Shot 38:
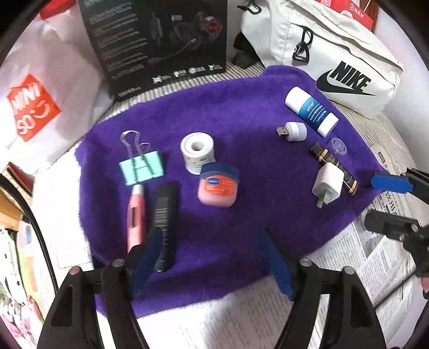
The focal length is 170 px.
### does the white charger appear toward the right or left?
right

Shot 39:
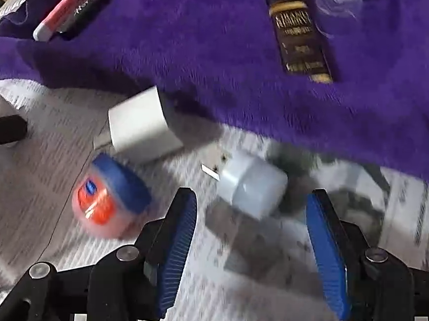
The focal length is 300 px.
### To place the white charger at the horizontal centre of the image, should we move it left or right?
right

